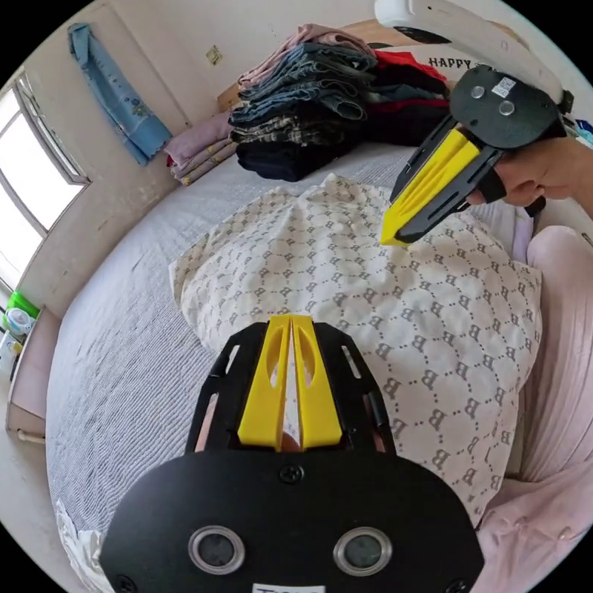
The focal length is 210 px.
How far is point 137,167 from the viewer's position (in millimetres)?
1236

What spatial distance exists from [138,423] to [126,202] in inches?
73.28

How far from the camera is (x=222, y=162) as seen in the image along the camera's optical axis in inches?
49.79

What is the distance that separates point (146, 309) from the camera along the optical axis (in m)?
0.469

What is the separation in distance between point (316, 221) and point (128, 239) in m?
1.567

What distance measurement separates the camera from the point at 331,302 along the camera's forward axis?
20.5 centimetres

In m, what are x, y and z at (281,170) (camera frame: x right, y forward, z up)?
(-0.045, 0.561, 0.373)

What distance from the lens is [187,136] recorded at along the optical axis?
1170 mm

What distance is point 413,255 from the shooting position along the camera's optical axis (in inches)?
8.16

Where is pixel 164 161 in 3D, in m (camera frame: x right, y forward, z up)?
(-1.099, 1.339, 1.148)

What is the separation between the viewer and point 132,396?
0.978 ft

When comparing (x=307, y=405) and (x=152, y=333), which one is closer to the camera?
(x=307, y=405)

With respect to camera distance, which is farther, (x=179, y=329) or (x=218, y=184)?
(x=218, y=184)

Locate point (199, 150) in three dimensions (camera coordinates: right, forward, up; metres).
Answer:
(-0.692, 1.199, 1.056)

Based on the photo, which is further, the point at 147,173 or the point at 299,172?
the point at 147,173

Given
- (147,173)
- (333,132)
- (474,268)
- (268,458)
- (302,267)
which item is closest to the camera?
(268,458)

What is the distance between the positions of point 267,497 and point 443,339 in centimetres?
17.3

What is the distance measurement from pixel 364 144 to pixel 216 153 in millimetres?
1153

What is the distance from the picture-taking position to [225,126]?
1.186m

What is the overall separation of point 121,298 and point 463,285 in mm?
935

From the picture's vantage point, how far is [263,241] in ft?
0.936

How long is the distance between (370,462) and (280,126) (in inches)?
27.95

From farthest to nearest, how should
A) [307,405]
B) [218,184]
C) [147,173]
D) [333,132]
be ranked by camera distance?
1. [147,173]
2. [218,184]
3. [333,132]
4. [307,405]
